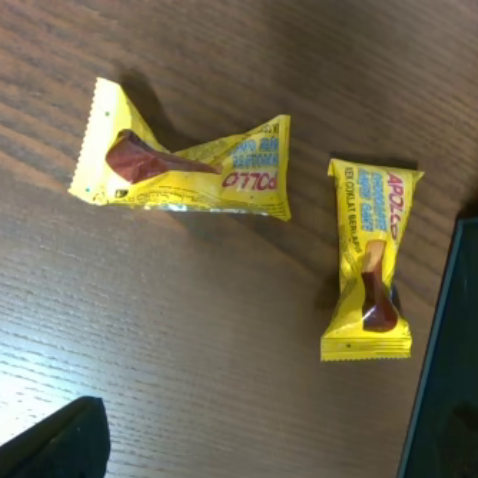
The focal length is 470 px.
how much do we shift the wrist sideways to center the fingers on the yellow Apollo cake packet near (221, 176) left 0.022m
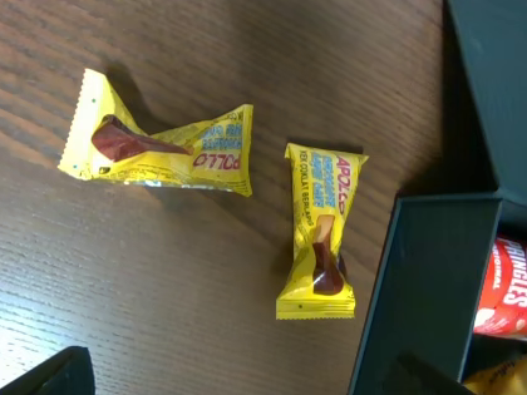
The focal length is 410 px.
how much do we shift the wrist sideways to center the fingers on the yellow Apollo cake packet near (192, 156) left 0.022m
